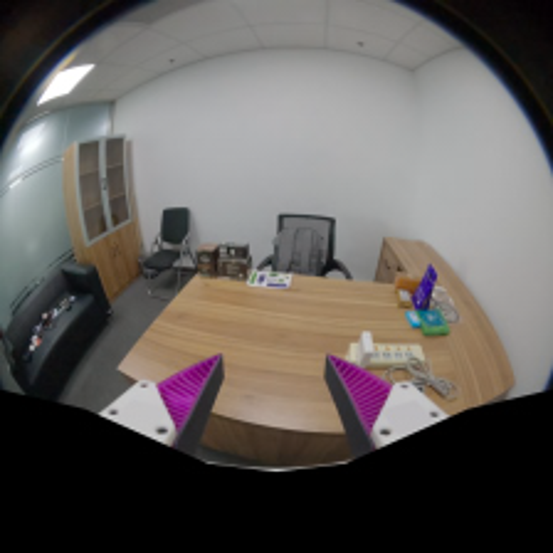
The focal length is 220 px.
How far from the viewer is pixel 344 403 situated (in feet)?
0.34

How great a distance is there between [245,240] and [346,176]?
1161 millimetres

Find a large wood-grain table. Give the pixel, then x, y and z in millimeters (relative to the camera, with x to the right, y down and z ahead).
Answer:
[260, 334], at (-55, 197, 707)

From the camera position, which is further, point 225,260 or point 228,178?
point 228,178

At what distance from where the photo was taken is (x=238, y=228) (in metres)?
2.10

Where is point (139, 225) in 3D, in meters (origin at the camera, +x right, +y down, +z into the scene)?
(-1.682, -0.610, 2.205)

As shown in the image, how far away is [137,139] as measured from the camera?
165.9cm

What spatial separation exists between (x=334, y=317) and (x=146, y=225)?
2397mm

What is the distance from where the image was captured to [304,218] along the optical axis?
1490 millimetres

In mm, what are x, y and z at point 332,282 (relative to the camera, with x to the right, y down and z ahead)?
(259, 32, 995)

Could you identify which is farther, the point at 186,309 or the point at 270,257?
the point at 270,257

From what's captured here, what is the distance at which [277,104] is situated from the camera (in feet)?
4.74

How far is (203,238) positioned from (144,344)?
173.1 centimetres

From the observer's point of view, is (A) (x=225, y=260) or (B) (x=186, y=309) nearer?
(B) (x=186, y=309)

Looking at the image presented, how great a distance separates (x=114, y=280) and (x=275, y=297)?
6.696 ft

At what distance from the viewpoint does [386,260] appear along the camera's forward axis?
1475mm

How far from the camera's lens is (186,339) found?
26.20 inches

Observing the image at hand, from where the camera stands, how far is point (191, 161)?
179.0cm

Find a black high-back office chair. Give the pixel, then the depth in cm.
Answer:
[302,243], 140.0 cm
